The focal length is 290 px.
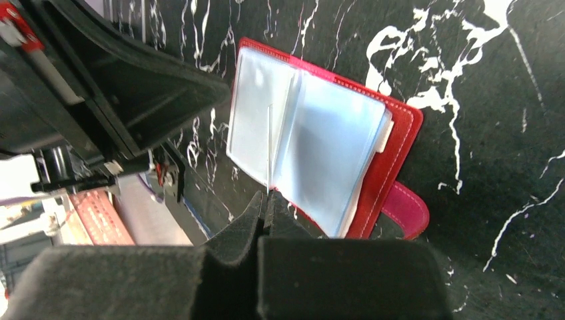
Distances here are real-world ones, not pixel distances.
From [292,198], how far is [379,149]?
0.080 metres

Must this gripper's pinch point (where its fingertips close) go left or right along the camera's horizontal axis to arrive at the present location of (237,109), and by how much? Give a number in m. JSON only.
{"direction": "left", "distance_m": 0.029}

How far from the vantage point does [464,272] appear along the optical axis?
0.144 meters

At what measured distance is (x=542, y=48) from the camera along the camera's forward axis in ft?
0.352

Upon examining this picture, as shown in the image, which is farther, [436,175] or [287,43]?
[287,43]

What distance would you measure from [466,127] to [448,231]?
5.3 centimetres

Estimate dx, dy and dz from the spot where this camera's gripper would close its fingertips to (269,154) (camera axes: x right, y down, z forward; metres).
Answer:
(-0.002, -0.024, 0.068)

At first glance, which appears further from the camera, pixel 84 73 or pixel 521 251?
pixel 84 73

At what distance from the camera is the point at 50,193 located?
347 millimetres

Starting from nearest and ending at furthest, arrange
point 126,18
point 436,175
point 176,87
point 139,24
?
point 436,175
point 176,87
point 139,24
point 126,18

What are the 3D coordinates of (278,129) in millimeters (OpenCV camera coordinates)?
(-3, -24, 206)

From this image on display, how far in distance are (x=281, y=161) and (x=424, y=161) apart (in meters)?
0.099

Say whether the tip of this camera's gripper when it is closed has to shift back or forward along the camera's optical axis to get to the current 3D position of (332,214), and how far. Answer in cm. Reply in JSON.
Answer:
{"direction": "forward", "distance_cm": 3.8}

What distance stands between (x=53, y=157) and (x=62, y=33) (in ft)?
0.918

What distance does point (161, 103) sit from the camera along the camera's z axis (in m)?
0.191

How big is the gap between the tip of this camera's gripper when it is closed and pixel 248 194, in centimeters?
13.5

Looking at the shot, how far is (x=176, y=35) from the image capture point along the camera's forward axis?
32.6cm

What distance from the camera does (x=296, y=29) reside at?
195 mm

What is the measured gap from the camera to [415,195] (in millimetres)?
155

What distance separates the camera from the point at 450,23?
12.7 centimetres

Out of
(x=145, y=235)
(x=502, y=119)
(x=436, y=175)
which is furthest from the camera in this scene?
(x=145, y=235)

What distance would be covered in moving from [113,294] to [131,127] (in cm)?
17.7

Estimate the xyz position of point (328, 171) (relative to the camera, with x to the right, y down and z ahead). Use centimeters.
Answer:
(2.8, 0.5, 18.2)

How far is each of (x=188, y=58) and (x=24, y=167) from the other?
23.2 cm

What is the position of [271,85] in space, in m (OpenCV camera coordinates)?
(-0.008, -0.055, 0.204)

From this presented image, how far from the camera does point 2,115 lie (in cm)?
14.2

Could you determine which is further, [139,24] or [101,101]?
[139,24]
